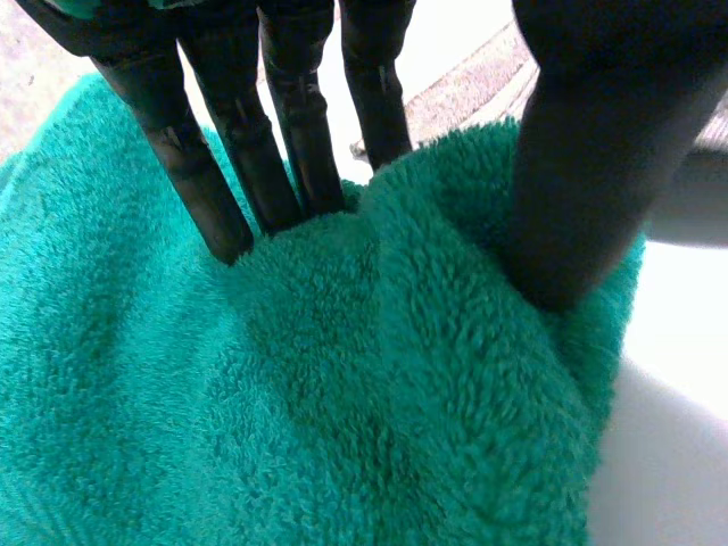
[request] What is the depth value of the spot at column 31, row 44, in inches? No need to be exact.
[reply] 19 inches.
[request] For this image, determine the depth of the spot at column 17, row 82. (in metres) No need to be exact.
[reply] 0.48 metres.
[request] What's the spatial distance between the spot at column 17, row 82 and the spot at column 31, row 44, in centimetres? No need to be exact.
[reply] 4 centimetres.
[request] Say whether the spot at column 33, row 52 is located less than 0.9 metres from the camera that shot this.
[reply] Yes.
